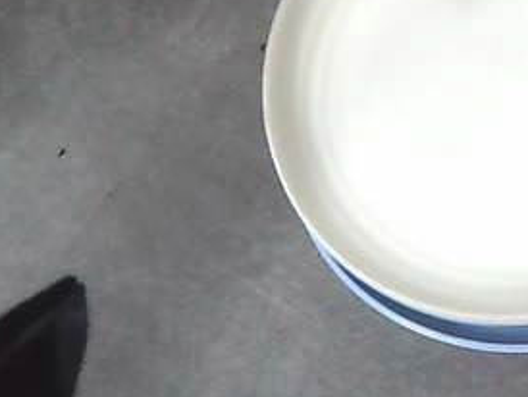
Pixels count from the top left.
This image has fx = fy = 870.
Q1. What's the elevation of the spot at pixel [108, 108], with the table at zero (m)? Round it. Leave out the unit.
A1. 0.00

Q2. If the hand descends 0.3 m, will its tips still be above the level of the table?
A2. No.

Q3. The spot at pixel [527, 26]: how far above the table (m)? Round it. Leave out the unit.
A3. 0.03

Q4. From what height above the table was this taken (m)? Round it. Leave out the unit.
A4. 0.37

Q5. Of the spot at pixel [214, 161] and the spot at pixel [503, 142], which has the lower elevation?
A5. spot at pixel [214, 161]

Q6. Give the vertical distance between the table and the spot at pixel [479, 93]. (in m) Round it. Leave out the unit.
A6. 0.03

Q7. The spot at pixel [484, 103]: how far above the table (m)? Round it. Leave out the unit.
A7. 0.03

